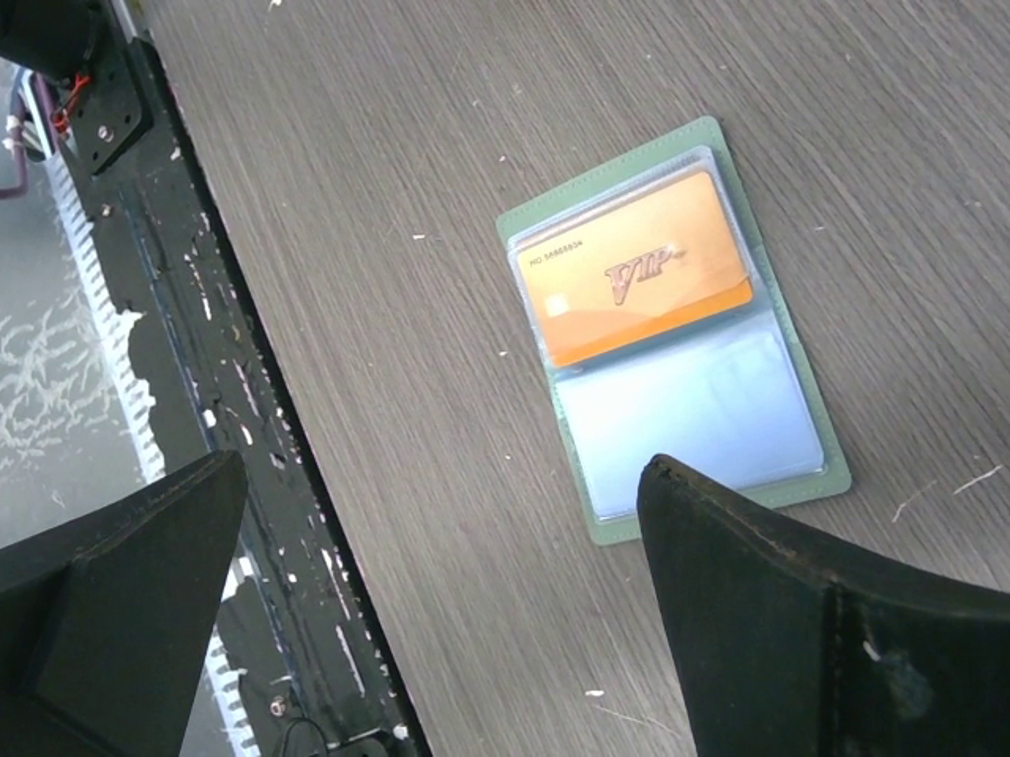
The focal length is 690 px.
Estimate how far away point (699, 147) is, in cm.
27.0
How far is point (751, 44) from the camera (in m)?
0.28
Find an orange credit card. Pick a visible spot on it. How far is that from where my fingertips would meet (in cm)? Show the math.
Where the fingertips would meet: pixel (435, 469), depth ~ 14.9 cm
Orange credit card: pixel (632, 275), depth ~ 27.9 cm
Forward = object depth - fingertip depth = 27.9 - 14.9 = 13.0 cm
Right of the fingertips ~ 7.8 cm
Down from the fingertips ~ -6.4 cm
Total distance = sqrt(forward**2 + right**2 + down**2) = sqrt(13.0**2 + 7.8**2 + (-6.4)**2) = 16.5 cm
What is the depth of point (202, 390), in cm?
42.6
